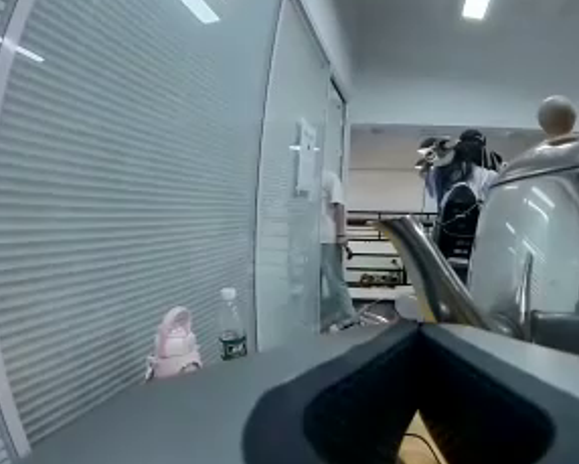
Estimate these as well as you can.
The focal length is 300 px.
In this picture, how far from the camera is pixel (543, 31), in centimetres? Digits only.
246.9

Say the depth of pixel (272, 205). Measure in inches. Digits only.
65.3

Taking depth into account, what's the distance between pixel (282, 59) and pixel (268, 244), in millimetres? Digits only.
973

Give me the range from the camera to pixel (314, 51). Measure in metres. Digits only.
2.011

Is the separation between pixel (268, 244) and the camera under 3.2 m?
yep

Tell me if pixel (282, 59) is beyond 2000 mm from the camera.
nope

